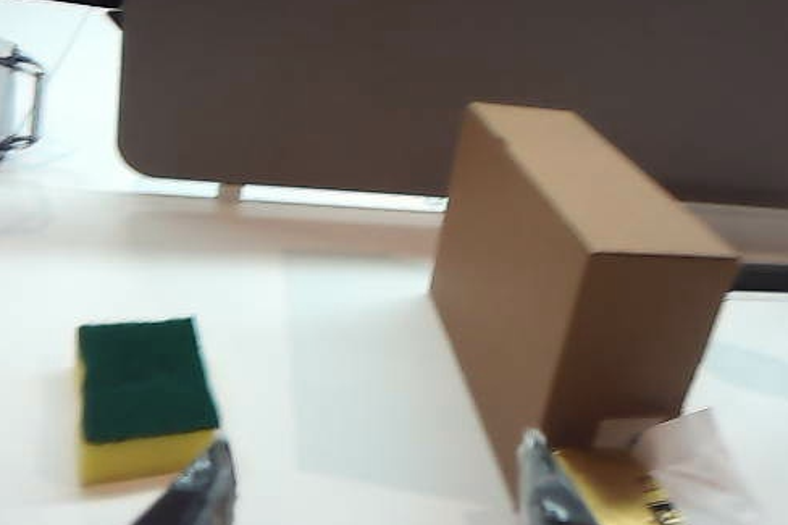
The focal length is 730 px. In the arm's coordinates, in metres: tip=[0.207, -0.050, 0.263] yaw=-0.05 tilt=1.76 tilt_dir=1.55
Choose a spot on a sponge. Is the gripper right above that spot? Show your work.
Sponge: pixel (147, 407)
Where the gripper would land: below the image
Error right in the image ≈ -0.129 m
Error up in the image ≈ 0.267 m
Image right, in the arm's axes = (cos(yaw), sin(yaw)) = (cos(-0.05), sin(-0.05)) = (0.999, -0.050)
Image up, in the arm's axes = (-sin(yaw), cos(yaw)) = (0.050, 0.999)
Move = error right × image right + error up × image up = -0.129 × (0.999, -0.050) + 0.267 × (0.050, 0.999) = (-0.116, 0.273) m
New position = tip + move = (0.207, -0.050) + (-0.116, 0.273) = (0.091, 0.223) m
Distance to move = √((-0.116)² + 0.273²) = 0.297 m
Lined up (within 0.02 m)? 0.297 ≥ 0.02, so no
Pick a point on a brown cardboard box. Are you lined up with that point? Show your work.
Brown cardboard box: pixel (582, 285)
Where the gripper would land: below the image
Error right in the image ≈ 0.089 m
Error up in the image ≈ 0.261 m
Image right, in the arm's axes = (cos(yaw), sin(yaw)) = (cos(-0.05), sin(-0.05)) = (0.999, -0.050)
Image up, in the arm's axes = (-sin(yaw), cos(yaw)) = (0.050, 0.999)
Move = error right × image right + error up × image up = 0.089 × (0.999, -0.050) + 0.261 × (0.050, 0.999) = (0.102, 0.256) m
New position = tip + move = (0.207, -0.050) + (0.102, 0.256) = (0.309, 0.206) m
Distance to move = √(0.102² + 0.256²) = 0.276 m
Lined up (within 0.02 m)? 0.276 ≥ 0.02, so no
